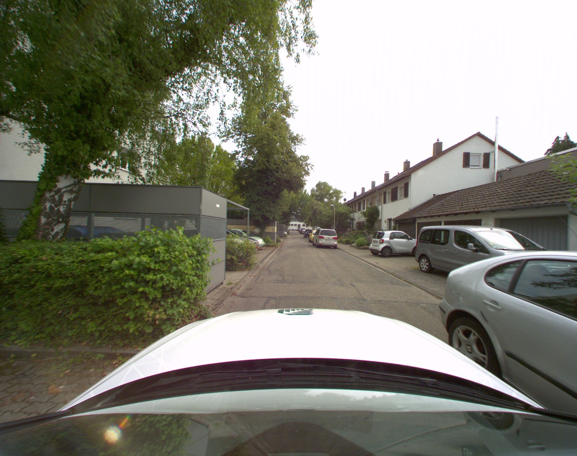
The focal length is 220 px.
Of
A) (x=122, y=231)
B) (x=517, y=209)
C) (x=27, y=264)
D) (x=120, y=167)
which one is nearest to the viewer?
(x=27, y=264)

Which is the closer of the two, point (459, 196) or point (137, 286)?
point (137, 286)

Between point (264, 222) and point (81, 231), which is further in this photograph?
point (264, 222)

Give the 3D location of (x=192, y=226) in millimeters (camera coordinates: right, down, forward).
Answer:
(-1999, -7, 4309)

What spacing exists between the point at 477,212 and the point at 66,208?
520 inches

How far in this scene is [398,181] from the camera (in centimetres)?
1927

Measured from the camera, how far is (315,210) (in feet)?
116

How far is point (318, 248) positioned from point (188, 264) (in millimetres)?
15012

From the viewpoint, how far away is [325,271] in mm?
7800

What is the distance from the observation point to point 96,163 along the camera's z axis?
3.72 meters

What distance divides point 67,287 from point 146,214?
1.88m

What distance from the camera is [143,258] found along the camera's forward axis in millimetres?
2837

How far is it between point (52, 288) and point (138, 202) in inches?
79.9

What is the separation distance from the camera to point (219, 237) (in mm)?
5356

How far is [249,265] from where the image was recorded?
27.1ft

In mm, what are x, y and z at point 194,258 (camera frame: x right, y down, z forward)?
(-1513, 488, 3330)

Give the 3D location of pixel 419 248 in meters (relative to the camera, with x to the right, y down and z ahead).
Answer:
(5.07, 0.84, 8.60)

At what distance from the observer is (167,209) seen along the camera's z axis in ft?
14.2

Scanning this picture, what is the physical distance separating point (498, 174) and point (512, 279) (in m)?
20.5

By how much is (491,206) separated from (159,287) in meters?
11.6

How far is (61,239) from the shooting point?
3.76m

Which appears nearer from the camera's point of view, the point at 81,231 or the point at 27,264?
the point at 27,264

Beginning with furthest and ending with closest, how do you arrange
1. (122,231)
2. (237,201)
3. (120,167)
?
(237,201)
(122,231)
(120,167)
